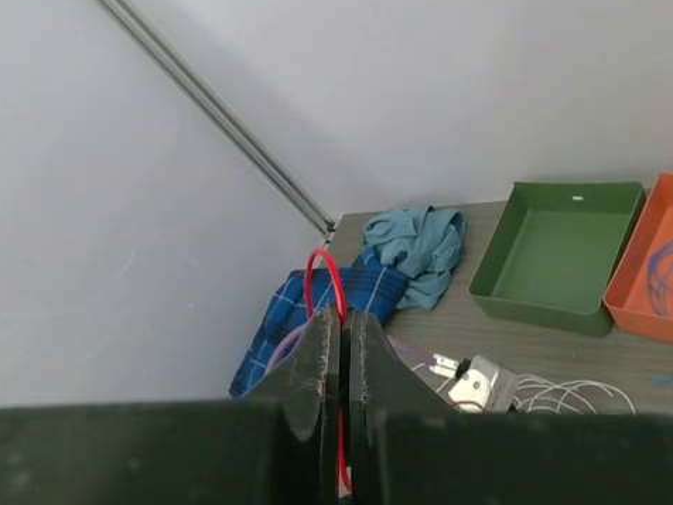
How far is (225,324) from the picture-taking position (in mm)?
1007

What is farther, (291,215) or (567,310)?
(291,215)

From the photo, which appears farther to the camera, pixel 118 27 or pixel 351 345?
pixel 118 27

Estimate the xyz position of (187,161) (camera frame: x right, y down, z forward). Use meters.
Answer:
(-0.253, -0.154, 0.954)

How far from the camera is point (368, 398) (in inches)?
3.29

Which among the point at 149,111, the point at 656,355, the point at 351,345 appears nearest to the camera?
the point at 351,345

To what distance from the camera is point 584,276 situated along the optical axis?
728 mm

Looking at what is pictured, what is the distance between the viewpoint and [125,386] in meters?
0.871

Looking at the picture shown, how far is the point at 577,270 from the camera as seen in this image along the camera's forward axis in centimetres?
73.9

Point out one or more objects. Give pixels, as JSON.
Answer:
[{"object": "red cable", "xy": [338, 289]}]

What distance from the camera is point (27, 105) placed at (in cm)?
77.6

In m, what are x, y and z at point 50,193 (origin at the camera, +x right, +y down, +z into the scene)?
(-0.404, -0.084, 0.795)

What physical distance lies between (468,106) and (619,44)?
0.698ft

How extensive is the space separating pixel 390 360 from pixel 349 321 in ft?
0.091

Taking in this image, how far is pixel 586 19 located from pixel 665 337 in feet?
1.194

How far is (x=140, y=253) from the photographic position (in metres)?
0.891

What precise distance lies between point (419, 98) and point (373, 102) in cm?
7.6

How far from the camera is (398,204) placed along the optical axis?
1035mm
